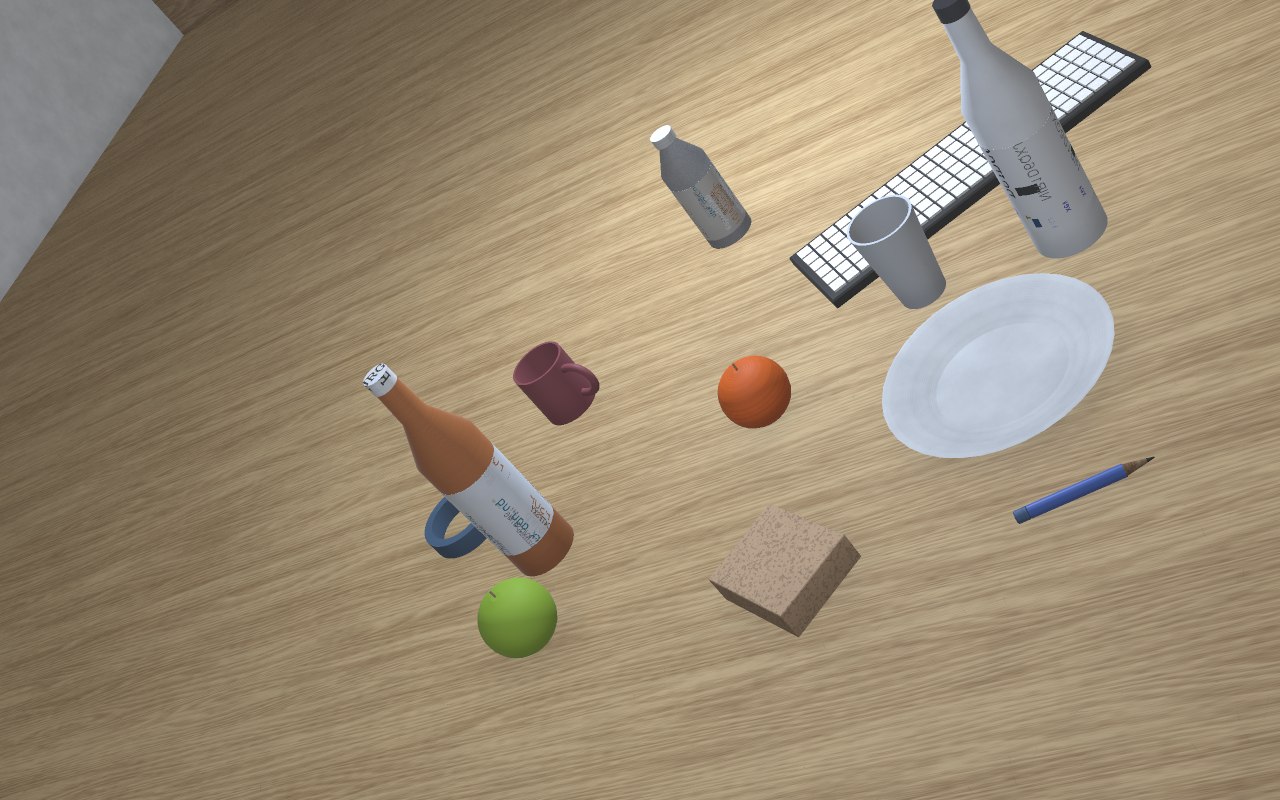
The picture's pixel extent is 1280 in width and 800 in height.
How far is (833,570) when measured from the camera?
1294 millimetres

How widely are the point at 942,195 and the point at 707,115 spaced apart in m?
0.584

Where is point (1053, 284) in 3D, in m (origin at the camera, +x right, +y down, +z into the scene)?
(0.405, -0.113, 1.384)

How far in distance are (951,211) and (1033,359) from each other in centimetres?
27.8

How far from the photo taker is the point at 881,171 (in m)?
1.726

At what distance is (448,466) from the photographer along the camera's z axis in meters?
1.464

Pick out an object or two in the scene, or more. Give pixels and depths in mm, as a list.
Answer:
- bottle (477, 478): 1482 mm
- marker (1078, 490): 1205 mm

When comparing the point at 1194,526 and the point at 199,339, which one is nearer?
the point at 1194,526

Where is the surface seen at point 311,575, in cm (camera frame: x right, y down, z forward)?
(-42.9, 22.9, 184.5)

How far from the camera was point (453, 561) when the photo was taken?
1683mm

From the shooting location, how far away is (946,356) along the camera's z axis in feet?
4.666

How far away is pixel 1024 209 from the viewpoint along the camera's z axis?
4.608 feet

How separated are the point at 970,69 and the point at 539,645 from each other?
0.709m

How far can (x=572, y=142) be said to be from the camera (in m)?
2.293

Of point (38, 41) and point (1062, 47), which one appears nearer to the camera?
point (1062, 47)

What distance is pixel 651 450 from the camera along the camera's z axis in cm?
160.8

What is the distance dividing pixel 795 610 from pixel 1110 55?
765 mm

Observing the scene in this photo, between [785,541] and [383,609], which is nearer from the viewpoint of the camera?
[785,541]
